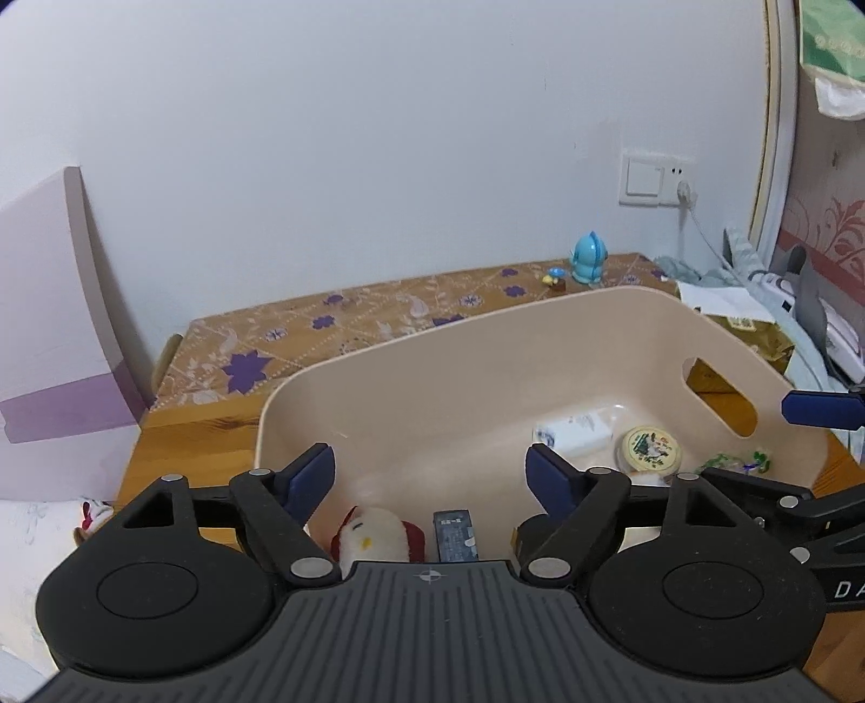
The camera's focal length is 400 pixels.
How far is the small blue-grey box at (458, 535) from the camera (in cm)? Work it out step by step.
Physical size ≈ 2.4 cm
Endpoints: (435, 539), (474, 534)
Size in the image = √((474 − 435)² + (539 − 534)²) = 39 px
Distance = focal length × physical size ÷ size in the image = 400 × 2.4 ÷ 39 = 24.6 cm
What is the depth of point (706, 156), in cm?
52.7
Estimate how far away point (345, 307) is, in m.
0.514
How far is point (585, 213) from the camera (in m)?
0.559
